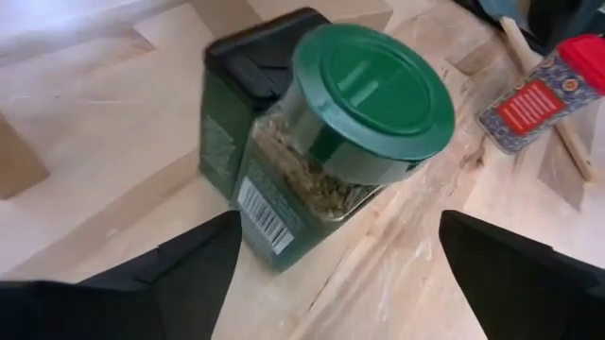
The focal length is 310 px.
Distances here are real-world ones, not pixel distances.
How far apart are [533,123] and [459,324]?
175mm

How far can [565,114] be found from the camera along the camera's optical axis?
23.3 cm

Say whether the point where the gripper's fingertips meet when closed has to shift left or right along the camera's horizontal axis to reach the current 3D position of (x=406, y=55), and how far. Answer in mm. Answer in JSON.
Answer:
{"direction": "right", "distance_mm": 21}

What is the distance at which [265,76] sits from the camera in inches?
4.33

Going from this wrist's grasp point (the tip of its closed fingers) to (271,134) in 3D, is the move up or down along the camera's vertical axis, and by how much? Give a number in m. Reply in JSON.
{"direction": "up", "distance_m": 0.031}

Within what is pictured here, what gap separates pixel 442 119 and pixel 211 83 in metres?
0.081

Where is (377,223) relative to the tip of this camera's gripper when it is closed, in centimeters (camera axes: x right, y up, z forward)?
(3.6, -1.2, 8.4)

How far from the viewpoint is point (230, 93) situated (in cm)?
11.0

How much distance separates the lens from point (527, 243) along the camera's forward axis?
0.076 metres

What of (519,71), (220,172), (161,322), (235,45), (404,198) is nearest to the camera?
(161,322)

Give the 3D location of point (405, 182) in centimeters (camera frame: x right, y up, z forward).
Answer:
(7.1, -0.6, 21.7)

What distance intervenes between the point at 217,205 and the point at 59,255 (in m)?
0.073

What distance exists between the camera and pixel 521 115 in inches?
9.90

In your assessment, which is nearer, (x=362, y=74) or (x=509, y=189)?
(x=362, y=74)

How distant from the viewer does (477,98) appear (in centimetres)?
29.9

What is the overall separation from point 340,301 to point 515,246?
0.108 m

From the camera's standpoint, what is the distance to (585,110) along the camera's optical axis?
0.358m

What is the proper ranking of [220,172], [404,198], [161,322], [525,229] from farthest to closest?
[525,229] > [404,198] > [220,172] > [161,322]

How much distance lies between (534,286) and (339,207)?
2.00 inches

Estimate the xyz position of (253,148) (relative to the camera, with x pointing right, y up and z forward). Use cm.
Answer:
(-1.8, 0.9, 10.4)

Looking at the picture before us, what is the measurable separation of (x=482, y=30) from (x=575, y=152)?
18.0cm

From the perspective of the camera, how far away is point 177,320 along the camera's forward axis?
2.66 inches

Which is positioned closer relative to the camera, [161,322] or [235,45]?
[161,322]

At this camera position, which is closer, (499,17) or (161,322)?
(161,322)

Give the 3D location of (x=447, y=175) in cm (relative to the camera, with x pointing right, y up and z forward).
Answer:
(10.9, -0.1, 23.4)

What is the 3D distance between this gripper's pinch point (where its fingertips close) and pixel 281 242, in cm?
2.8

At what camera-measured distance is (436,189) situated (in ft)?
0.732
